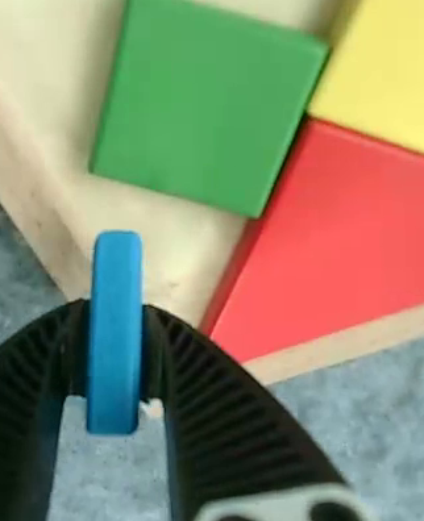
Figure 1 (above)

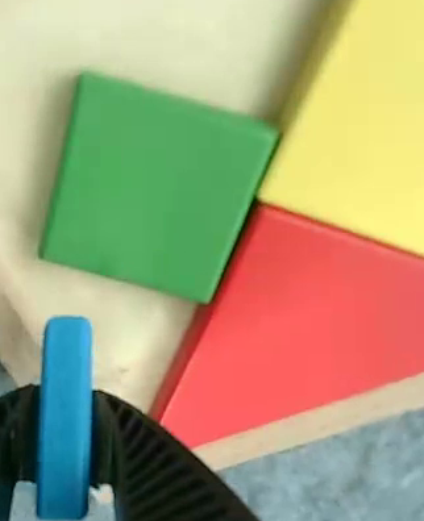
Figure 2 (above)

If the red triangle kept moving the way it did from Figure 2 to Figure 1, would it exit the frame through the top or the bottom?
the top

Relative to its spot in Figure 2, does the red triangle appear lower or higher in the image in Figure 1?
higher

